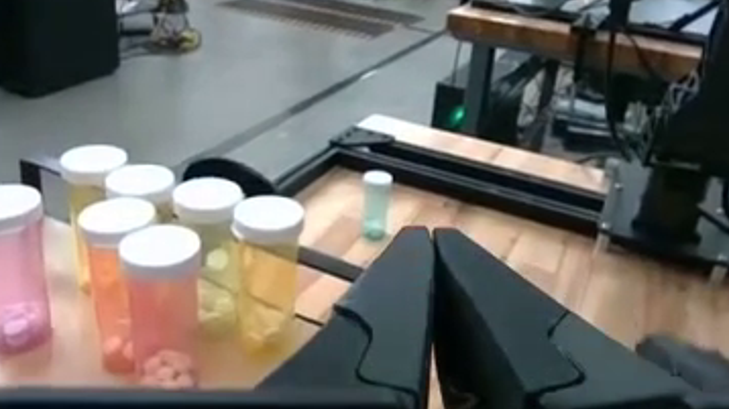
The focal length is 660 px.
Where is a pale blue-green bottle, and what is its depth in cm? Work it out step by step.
Pixel: (379, 180)
Edges: (377, 171), (377, 239)
Span in the image = 239 - 171 = 68 px
Actual span ≈ 6.6 cm
Distance from the camera = focal length * actual span / span in the image = 660 * 6.6 / 68 = 64.1 cm
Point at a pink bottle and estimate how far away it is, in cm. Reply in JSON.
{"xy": [3, 208], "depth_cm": 23.9}
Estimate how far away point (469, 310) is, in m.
0.077
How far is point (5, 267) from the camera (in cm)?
24.3
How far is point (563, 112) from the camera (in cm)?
276.7
